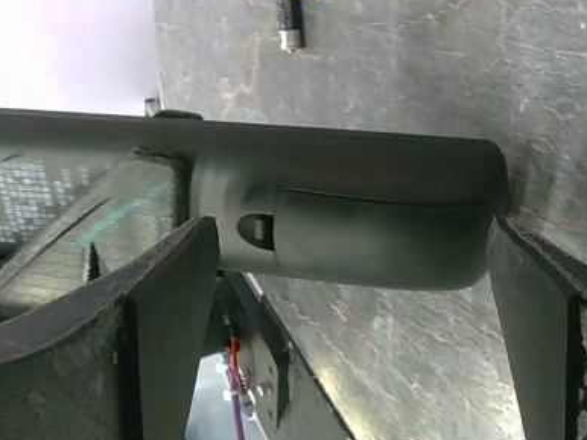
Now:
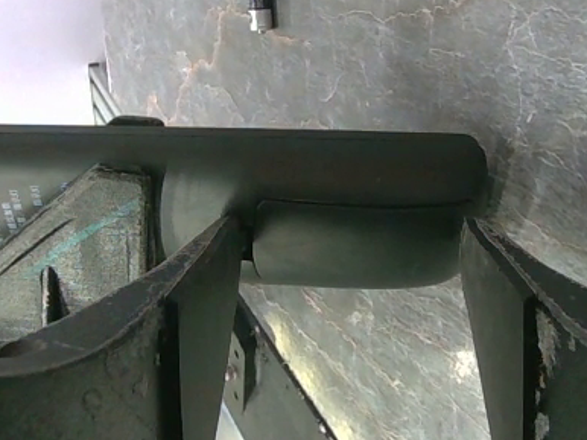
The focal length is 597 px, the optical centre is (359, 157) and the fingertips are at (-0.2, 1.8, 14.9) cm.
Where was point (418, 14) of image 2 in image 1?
[424, 20]
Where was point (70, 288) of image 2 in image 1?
[108, 264]
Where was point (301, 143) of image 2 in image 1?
[318, 138]
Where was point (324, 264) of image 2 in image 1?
[341, 258]
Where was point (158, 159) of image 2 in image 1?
[190, 146]
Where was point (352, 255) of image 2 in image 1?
[367, 249]
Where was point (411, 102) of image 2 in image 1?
[420, 104]
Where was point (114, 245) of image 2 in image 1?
[148, 225]
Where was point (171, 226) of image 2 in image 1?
[199, 209]
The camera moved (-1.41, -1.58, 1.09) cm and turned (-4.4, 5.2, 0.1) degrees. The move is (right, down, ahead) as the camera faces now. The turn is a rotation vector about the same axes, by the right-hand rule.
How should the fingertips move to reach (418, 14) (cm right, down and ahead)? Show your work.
Match in image 1: (424, 20)
Lens distortion: small
Corrected for the turn = (424, 20) rotated by (4.4, -5.2, -0.1) degrees = (370, -28)
Shift in x = 370 − 418 = -48 px
Pixels from centre = 370 − 359 = 11 px
Depth = (focal length × move right − pixels from centre × move ahead) / shift = (597 × (-1.41) − 11 × 1.09) / (-48) = (-841.77 − 11.99) / (-48) = -853.76 / (-48) = 17.8 cm
Right of the camera = (x − centre x) × depth / focal length = (418 − 359) × 17.8 / 597 = 1.8 cm
Down from the camera = (y − centre y) × depth / focal length = (14 − 157) × 17.8 / 597 = -4.3 cm
From the fingertips = (right, down, depth) − fingertips = (1.8, -4.3, 17.8) − (-0.2, 1.8, 14.9) = (2.0, -6.1, 2.9) cm
Is that point where the fingertips would close? no
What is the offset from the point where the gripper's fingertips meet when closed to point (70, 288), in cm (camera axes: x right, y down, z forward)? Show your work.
Match in image 1: (108, 264)
Lens distortion: small
Corrected for the turn = (108, 264) rotated by (4.4, -5.2, -0.1) degrees = (45, 221)
Shift in y = 221 − 288 = -67 px
Pixels from centre = 221 − 157 = 64 px
Depth = (focal length × move down − pixels from centre × move ahead) / shift = (597 × (-1.58) − 64 × 1.09) / (-67) = (-943.26 − 69.76) / (-67) = -1013.02 / (-67) = 15.1 cm
Right of the camera = (x − centre x) × depth / focal length = (70 − 359) × 15.1 / 597 = -7.3 cm
Down from the camera = (y − centre y) × depth / focal length = (288 − 157) × 15.1 / 597 = 3.3 cm
From the fingertips = (right, down, depth) − fingertips = (-7.3, 3.3, 15.1) − (-0.2, 1.8, 14.9) = (-7.1, 1.5, 0.2) cm
Is that point where the fingertips would close? no
